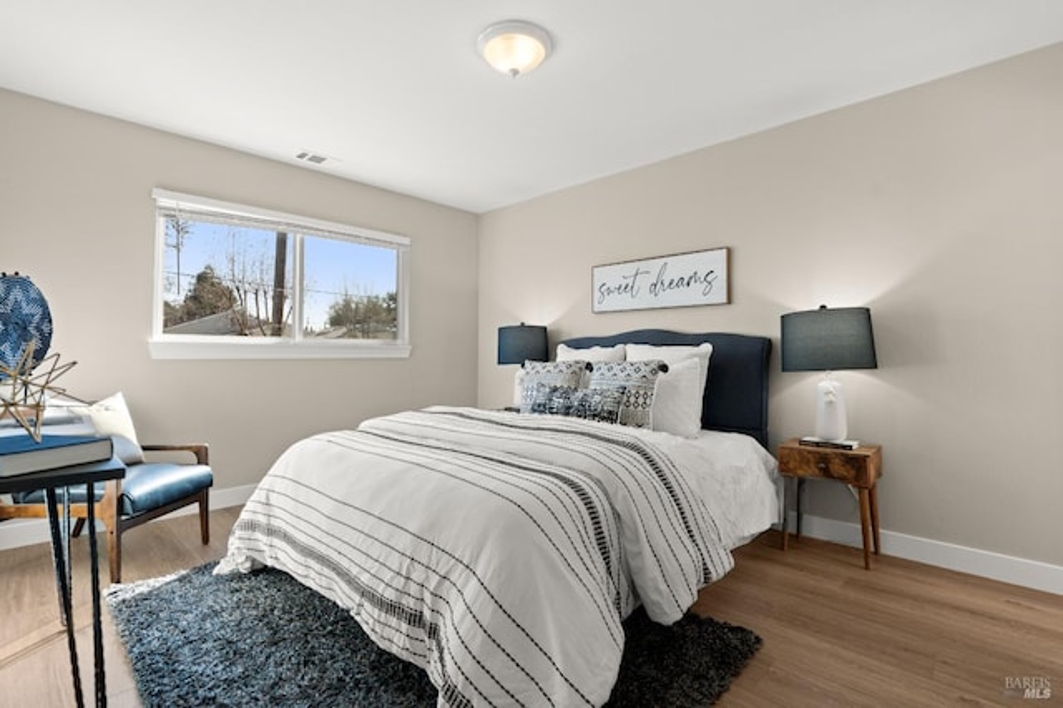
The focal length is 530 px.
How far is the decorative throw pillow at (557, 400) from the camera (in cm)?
301.6
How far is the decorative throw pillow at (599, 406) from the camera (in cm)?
283.2
